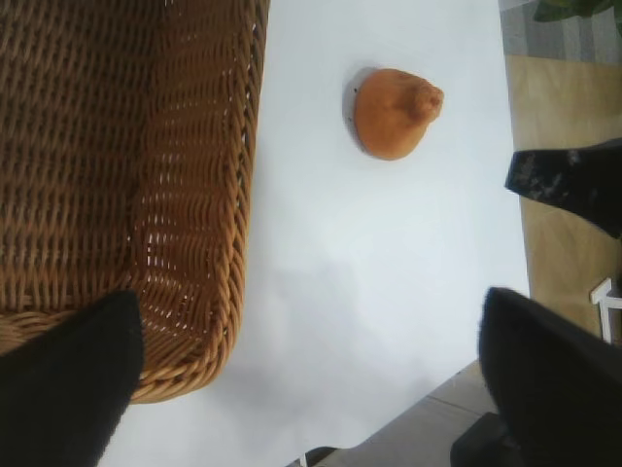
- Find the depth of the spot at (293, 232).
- 412 millimetres.
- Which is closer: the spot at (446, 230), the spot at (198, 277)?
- The spot at (198, 277).
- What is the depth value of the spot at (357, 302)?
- 475 millimetres.
